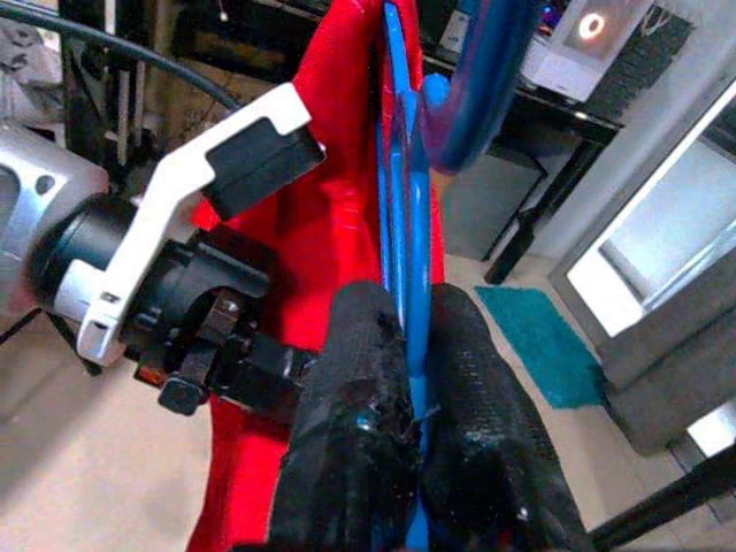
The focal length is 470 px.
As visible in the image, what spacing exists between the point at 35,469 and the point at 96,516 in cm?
13.3

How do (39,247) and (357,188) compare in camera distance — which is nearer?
(39,247)

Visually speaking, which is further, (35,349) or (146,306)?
(35,349)

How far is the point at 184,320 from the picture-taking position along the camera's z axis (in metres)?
0.154

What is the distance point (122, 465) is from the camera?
802 mm

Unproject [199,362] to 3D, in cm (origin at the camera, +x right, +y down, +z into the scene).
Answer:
(-5.9, 3.3, 16.2)

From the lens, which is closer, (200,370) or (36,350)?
(200,370)

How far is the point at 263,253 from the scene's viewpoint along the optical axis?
176 millimetres

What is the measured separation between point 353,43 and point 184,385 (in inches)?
5.36

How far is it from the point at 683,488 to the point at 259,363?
43.6 cm

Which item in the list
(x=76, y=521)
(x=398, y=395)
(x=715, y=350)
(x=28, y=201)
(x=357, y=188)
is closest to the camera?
(x=398, y=395)

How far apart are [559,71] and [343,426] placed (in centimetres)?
121.2

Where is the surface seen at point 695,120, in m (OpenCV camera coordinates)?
(0.913, -0.419, 1.272)

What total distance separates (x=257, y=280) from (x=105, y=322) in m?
0.049

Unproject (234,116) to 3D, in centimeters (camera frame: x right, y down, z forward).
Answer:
(-4.2, -4.8, 14.4)

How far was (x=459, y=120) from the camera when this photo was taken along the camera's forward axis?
2.17 inches

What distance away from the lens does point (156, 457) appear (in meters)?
0.826

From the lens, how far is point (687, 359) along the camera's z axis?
109.9 centimetres

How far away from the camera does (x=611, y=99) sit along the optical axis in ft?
3.797

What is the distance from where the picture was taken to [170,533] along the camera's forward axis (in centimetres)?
75.7

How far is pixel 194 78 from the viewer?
0.187 metres

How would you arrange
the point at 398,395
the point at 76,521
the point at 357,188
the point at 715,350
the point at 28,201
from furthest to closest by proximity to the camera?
the point at 715,350 > the point at 76,521 > the point at 357,188 > the point at 28,201 > the point at 398,395

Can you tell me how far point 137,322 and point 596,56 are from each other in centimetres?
120.8
